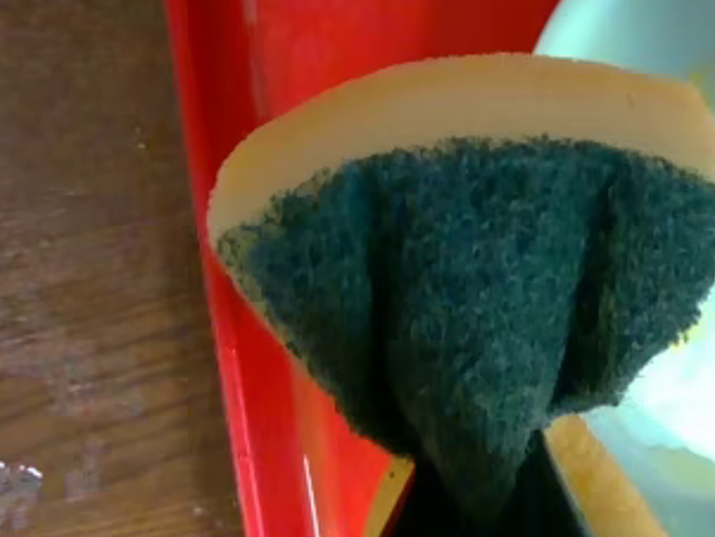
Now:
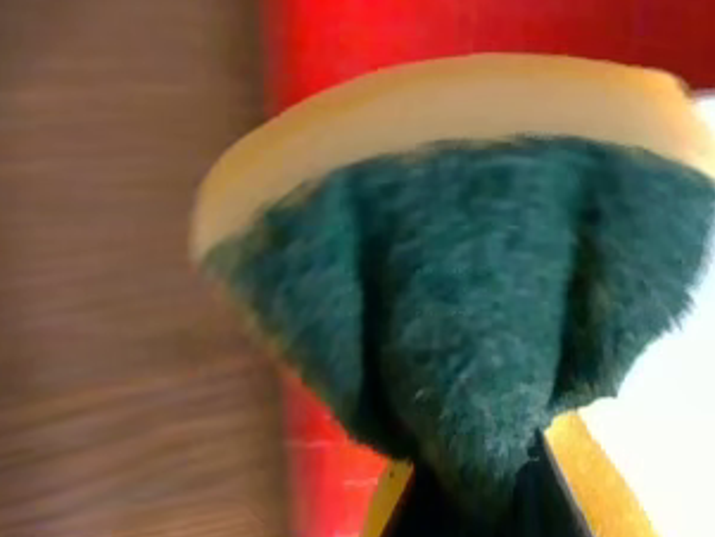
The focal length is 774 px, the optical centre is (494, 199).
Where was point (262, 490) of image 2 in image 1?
[193, 492]
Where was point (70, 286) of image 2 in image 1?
out of view
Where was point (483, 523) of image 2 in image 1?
on the gripper
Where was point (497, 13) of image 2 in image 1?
out of view
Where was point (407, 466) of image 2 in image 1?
on the gripper
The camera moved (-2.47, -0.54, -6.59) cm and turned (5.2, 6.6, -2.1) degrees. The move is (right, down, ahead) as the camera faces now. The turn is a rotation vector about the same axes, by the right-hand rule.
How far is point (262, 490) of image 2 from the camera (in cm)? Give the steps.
Same point in image 1: (193, 492)
Lens distortion: small
Corrected for the turn = (193, 492) rotated by (-5.2, -6.6, 2.1) degrees = (57, 581)
Shift in x = 57 - 262 = -205 px
Pixels from centre = 57 - 494 = -437 px
Depth = (focal length * move right - pixels from centre * move ahead) / shift = (774 * (-2.47) - (-437) * (-6.59)) / (-205) = (-1911.78 - 2879.83) / (-205) = -4791.61 / (-205) = 23.4 cm
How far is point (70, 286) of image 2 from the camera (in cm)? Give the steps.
Same point in image 1: out of view, so can't triangulate
Depth by eye ≈ 21.1 cm
